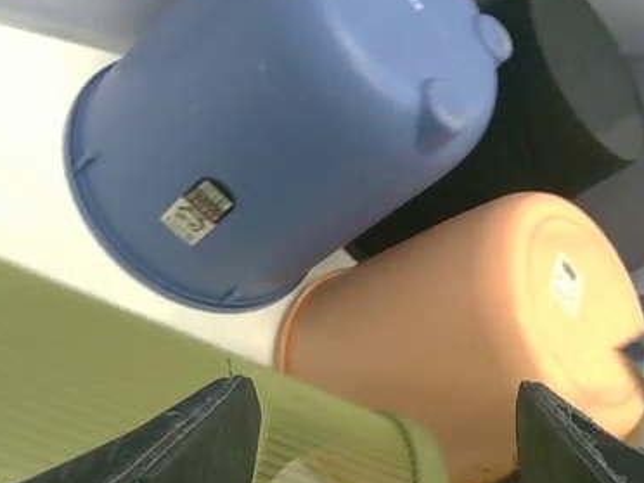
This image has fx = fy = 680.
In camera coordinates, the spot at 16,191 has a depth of 52.4 cm.
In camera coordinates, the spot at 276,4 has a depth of 39.5 cm.
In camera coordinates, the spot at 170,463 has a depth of 9.7 cm.
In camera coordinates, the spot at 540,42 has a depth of 54.0 cm.
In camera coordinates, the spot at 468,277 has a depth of 45.7 cm.
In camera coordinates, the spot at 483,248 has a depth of 45.9 cm.
